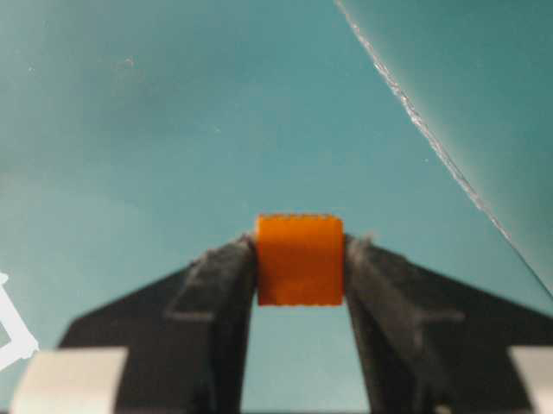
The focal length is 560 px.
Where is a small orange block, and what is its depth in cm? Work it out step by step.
Pixel: (300, 247)
Opposite edges: (299, 215), (299, 304)
Size in pixels = 304 − 215 = 89 px
True size ≈ 2.2 cm
Distance from the camera = focal length × true size / size in pixels = 560 × 2.2 / 89 = 13.8 cm
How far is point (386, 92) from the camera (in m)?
0.364
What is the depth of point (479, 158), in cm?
36.3
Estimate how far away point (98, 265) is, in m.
0.353
